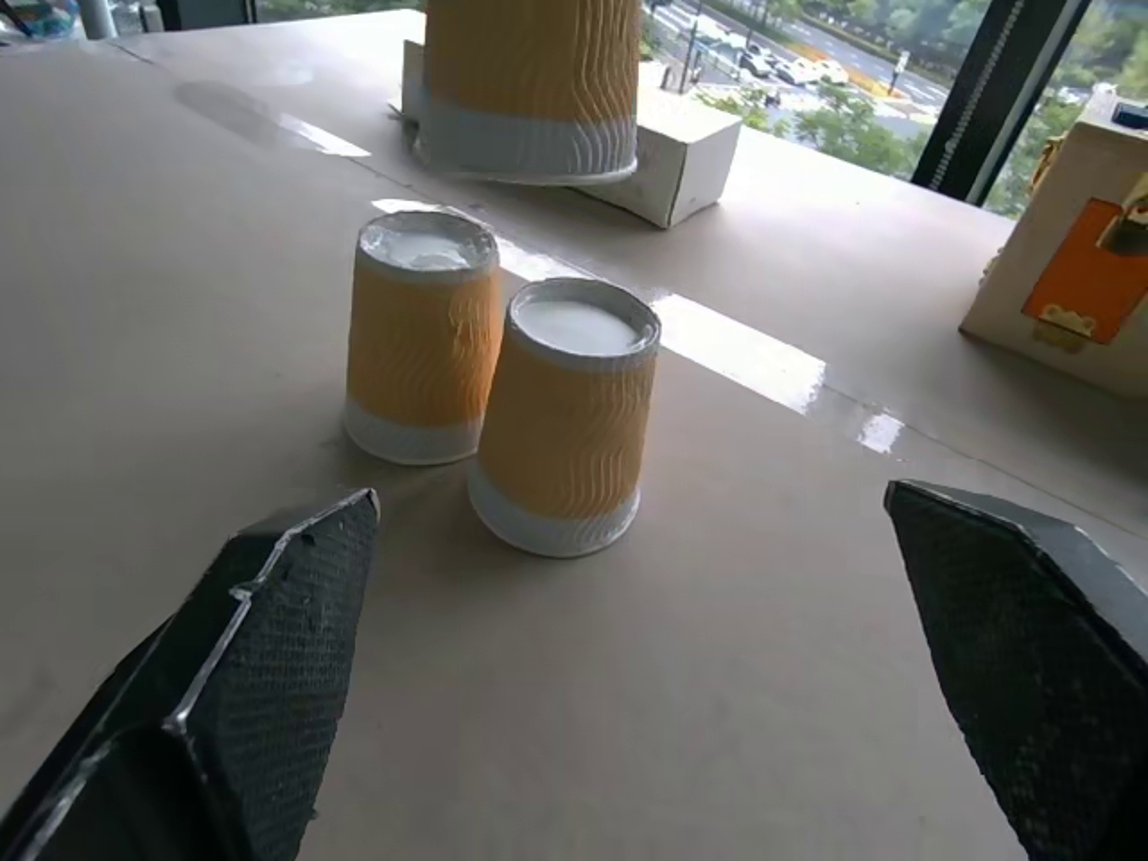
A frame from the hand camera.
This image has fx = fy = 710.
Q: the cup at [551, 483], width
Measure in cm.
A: Approximately 5.7 centimeters.
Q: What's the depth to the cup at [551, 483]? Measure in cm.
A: Approximately 25.1 centimeters.
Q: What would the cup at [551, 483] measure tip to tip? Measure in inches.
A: Approximately 4.0 inches.
